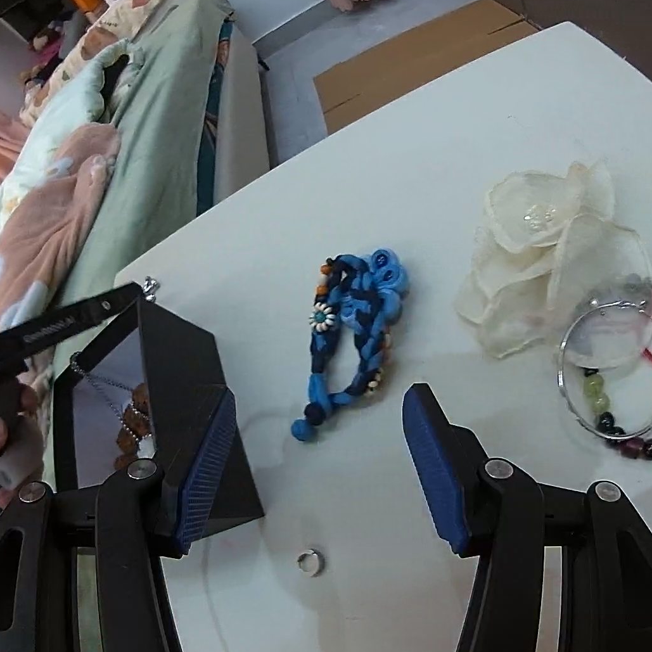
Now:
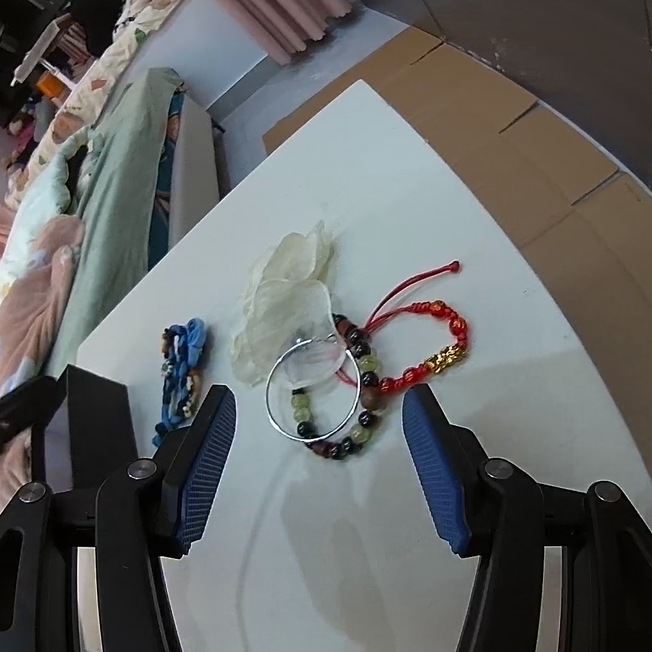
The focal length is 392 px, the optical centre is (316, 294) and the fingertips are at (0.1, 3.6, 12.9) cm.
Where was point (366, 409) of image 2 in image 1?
out of view
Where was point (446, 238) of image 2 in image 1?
out of view
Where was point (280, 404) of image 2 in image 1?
[569, 385]
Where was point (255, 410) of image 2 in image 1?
[508, 391]
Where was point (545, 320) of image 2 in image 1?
out of view
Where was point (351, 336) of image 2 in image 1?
out of view
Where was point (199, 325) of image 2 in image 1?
[394, 262]
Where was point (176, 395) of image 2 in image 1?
[355, 360]
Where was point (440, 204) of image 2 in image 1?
out of view
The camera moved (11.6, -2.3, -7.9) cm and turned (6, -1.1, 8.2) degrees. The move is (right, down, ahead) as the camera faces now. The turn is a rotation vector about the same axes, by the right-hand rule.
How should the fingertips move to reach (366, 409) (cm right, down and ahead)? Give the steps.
Same point in image 1: out of view, so can't triangulate
Depth by eye ≈ 16.1 cm
Right of the camera ≈ 2.1 cm
Down from the camera ≈ 4.9 cm
From the fingertips = (right, down, depth) − fingertips = (2.1, 4.9, 16.1) − (0.1, 3.6, 12.9) = (2.0, 1.3, 3.2) cm
Between the fingers? no
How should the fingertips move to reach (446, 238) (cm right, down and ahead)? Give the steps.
Same point in image 1: out of view, so can't triangulate
Depth by eye ≈ 17.1 cm
Right of the camera ≈ 5.9 cm
Down from the camera ≈ -2.6 cm
From the fingertips = (right, down, depth) − fingertips = (5.9, -2.6, 17.1) − (0.1, 3.6, 12.9) = (5.8, -6.2, 4.2) cm
Between the fingers? no
